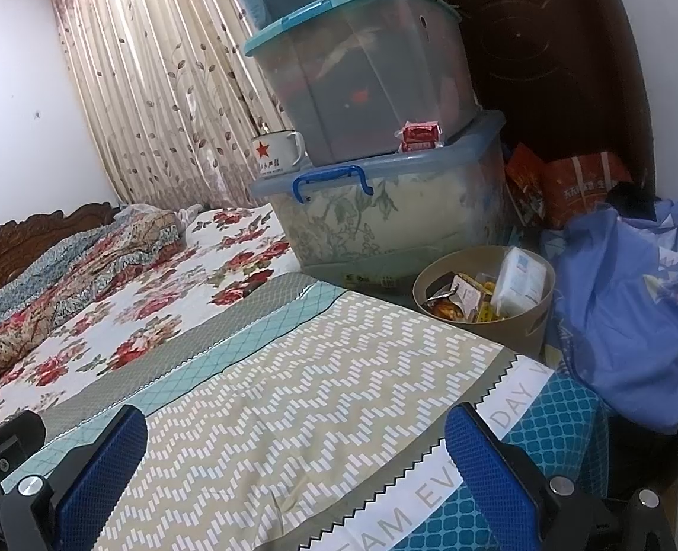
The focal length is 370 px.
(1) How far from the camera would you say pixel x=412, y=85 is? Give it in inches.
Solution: Pixel x=412, y=85 sits about 21.7 inches away.
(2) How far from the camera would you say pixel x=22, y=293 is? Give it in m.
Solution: The camera is 1.446 meters from pixel x=22, y=293.
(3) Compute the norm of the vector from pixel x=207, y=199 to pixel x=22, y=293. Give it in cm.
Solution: Straight line: 119.4 centimeters.
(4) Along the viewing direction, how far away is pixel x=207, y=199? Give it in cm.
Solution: Looks like 184.0 centimeters.
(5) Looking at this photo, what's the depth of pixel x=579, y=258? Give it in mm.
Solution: I'd estimate 664 millimeters.
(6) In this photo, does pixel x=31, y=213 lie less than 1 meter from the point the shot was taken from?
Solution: no
